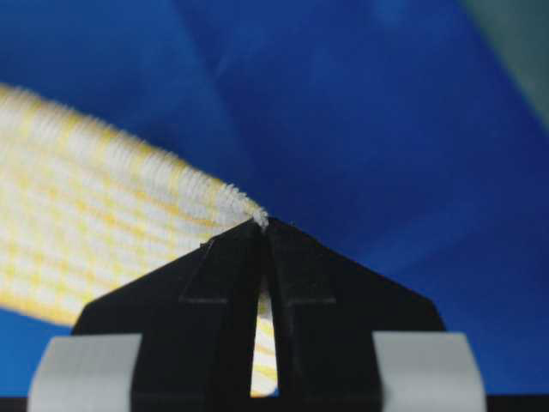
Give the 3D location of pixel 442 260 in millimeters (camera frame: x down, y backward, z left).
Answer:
(24, -284, -87)

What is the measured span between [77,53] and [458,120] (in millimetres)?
218

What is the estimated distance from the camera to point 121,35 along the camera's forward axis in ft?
1.06

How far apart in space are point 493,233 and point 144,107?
0.651 ft

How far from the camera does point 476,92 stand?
12.09 inches

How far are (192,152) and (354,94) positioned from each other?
0.310ft

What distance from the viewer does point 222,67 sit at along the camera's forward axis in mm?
315

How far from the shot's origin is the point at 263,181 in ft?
0.97

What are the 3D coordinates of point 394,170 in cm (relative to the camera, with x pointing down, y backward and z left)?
(-2.3, -29.6, -6.5)

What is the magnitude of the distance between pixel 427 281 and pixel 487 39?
14.5cm

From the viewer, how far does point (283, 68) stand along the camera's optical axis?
0.31 metres

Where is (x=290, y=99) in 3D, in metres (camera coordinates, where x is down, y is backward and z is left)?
(-0.063, -0.308, -0.011)

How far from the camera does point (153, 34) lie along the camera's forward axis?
32.2 cm

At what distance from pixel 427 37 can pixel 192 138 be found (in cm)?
14.6

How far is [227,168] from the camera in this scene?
29.8cm

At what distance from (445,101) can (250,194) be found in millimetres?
119

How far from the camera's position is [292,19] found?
0.32 m

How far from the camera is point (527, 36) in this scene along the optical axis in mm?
306
